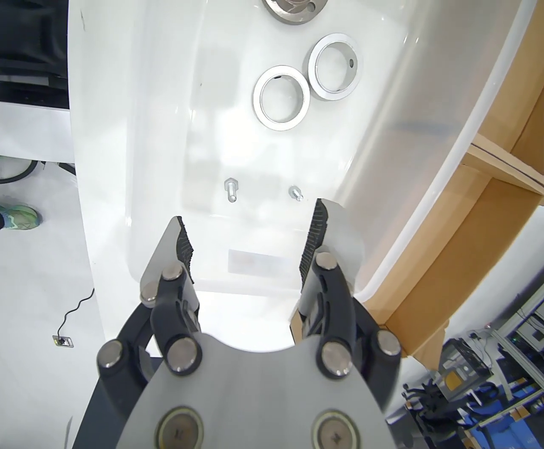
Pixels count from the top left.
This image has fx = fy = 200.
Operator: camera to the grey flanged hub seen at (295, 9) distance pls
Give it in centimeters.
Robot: about 14.6 cm
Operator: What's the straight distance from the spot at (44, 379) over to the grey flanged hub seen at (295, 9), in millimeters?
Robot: about 2717 mm
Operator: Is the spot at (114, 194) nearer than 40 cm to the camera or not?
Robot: yes
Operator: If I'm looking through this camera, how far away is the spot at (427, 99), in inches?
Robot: about 5.9 in
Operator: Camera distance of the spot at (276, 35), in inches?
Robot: about 6.3 in
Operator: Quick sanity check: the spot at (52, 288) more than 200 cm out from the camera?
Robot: no
